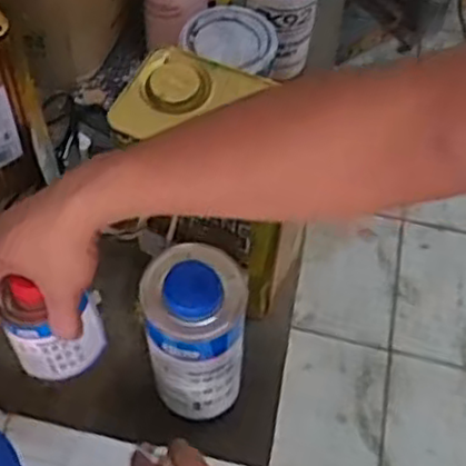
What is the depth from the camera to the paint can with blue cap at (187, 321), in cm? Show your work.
Edges: (192, 243), (192, 421)
Actual size across the view ≈ 15.0 cm
Apparent size = 421 - 243 = 178 px
Focal length ≈ 760 px
Depth = focal length · actual size / apparent size = 760 · 15.0 / 178 = 64.0 cm
